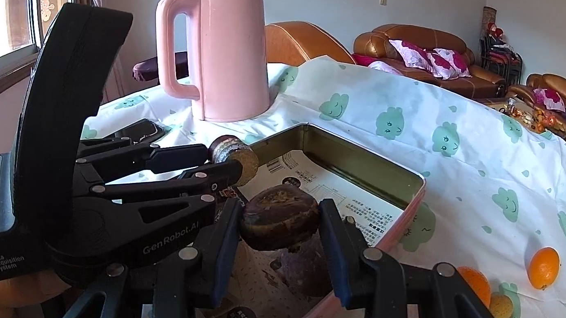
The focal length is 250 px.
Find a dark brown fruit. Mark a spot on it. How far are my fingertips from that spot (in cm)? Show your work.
Where the fingertips would meet: at (280, 210), depth ≈ 12.9 cm
Dark brown fruit: at (280, 218), depth ≈ 10.3 cm
Forward = object depth − fingertip depth = 10.3 − 12.9 = -2.6 cm
Right of the fingertips ≈ 0.0 cm
Down from the fingertips ≈ -0.4 cm
Distance = √(forward² + right² + down²) = √((-2.6)² + 0.0² + (-0.4)²) = 2.6 cm
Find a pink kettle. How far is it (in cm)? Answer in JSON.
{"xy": [226, 26], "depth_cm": 32.5}
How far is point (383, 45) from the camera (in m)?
2.232
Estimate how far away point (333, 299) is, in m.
0.109
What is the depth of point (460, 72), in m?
2.248
